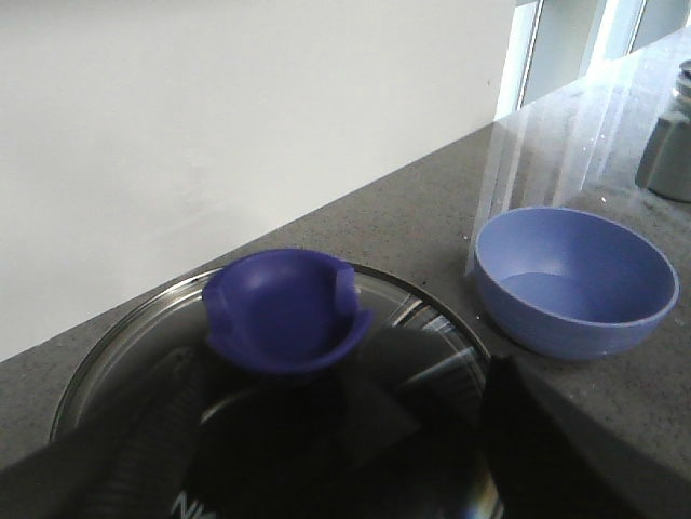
Relative to the jaws, the side-to-side position of the bowl at [577, 287] is 0.208 m to the right.
Depth-wise, along the approach, the bowl at [577, 287] lies in front of the fingers by 0.326 m.
